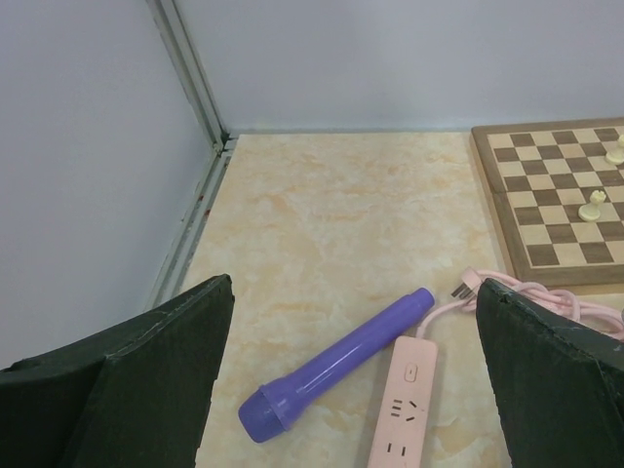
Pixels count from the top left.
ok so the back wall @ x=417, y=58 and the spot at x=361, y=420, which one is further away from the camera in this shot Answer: The back wall @ x=417, y=58.
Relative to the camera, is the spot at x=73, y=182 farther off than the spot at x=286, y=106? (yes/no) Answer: No.
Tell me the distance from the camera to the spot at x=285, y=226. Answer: 23.1 inches.
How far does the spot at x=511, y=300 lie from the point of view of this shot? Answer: 4.4 inches.
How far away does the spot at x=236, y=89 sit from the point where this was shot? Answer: 27.8 inches.
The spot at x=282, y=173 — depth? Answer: 26.0 inches.
